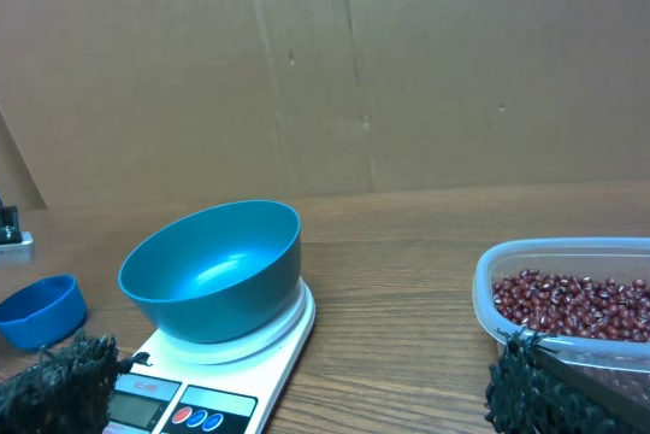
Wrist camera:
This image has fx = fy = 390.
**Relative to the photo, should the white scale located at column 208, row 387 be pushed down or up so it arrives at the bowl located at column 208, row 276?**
Up

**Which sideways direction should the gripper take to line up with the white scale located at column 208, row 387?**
Left

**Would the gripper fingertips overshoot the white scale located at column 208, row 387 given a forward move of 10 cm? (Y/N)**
N

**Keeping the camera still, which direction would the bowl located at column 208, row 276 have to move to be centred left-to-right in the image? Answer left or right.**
Right

